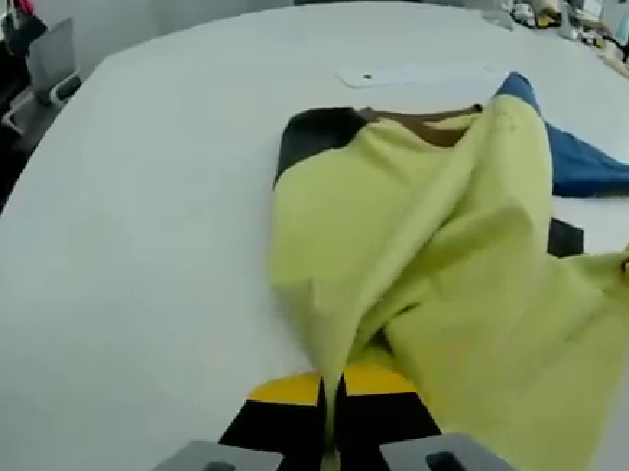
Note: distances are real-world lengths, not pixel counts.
spatial distance point (545, 202) to point (511, 445) ... 13 cm
sensor-to-point (240, 192) distance ... 21 cm
more remote of point (511, 445) and point (97, 25) ... point (97, 25)
point (545, 202) camera depth ... 14 cm
camera range gap point (256, 262) over point (139, 434) ... 6 cm
point (88, 42) distance to camera ... 143 cm
